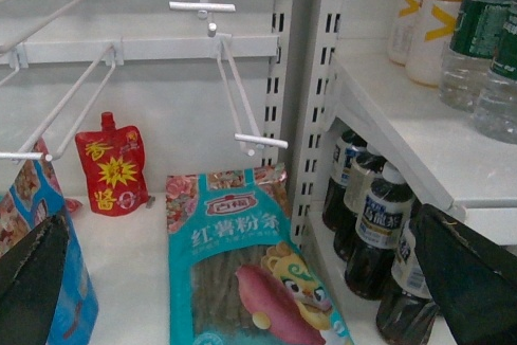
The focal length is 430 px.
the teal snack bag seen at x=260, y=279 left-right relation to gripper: Right.
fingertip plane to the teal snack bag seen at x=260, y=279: 26.7 centimeters.
